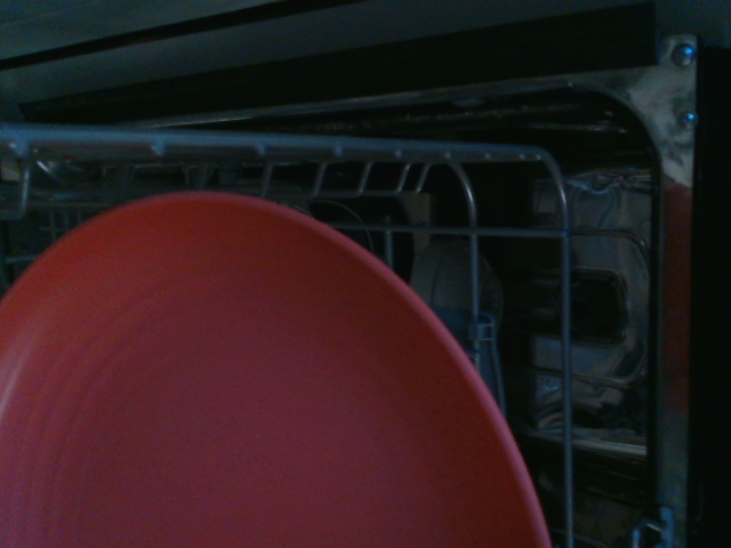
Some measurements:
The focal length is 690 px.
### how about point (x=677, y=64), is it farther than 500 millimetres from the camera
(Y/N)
N

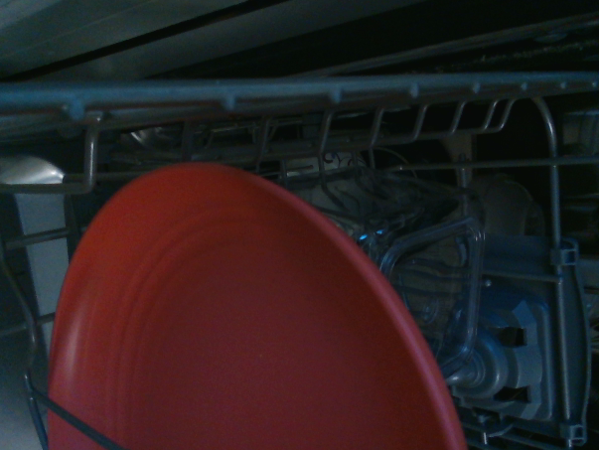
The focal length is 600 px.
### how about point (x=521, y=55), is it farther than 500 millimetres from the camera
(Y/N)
N

